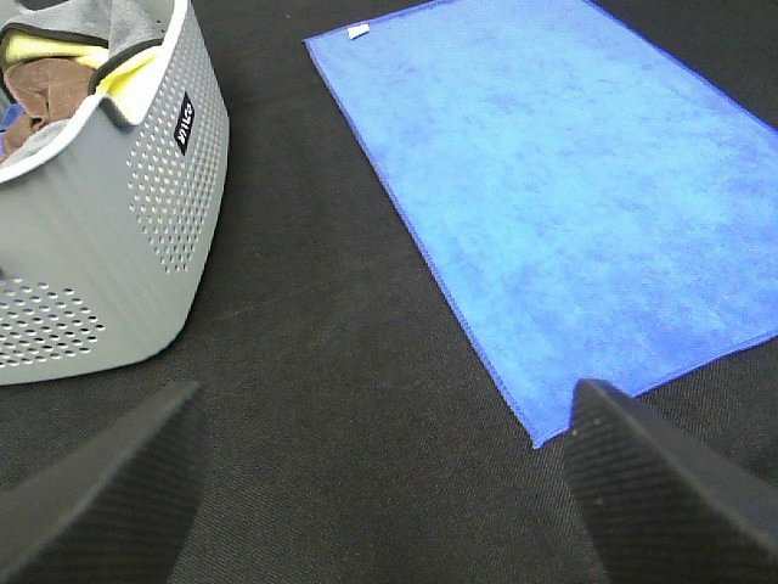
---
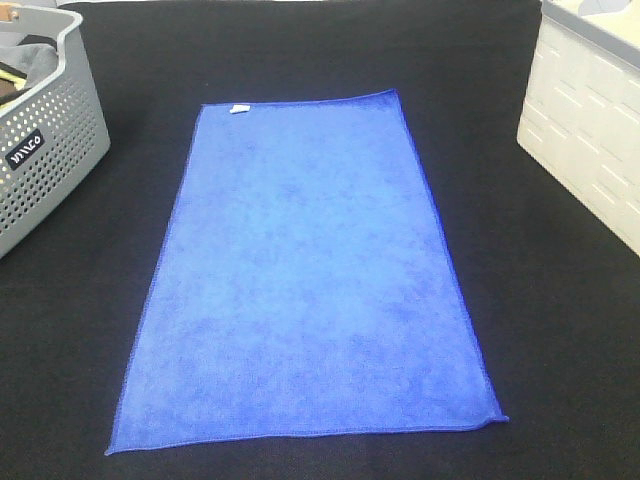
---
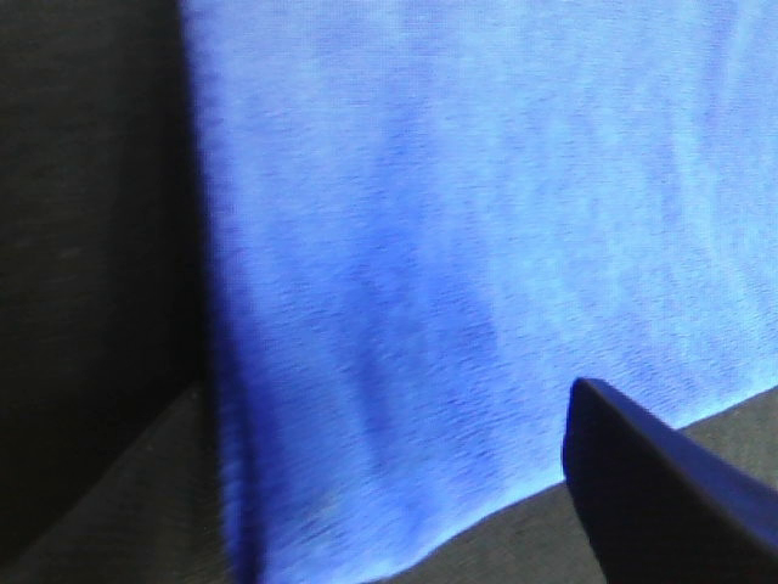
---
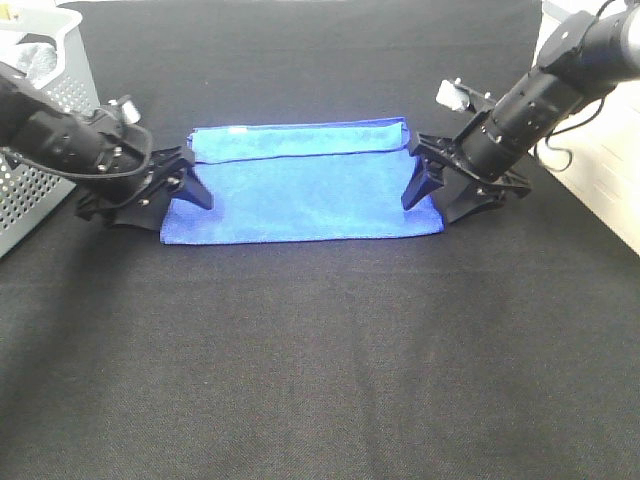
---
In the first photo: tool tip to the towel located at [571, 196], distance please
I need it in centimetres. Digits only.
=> 43.3
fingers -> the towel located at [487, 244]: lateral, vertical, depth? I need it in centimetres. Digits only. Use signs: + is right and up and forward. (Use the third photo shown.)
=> (2.7, 2.2, 4.6)
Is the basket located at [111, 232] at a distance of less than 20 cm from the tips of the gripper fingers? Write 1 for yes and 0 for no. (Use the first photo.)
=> 0
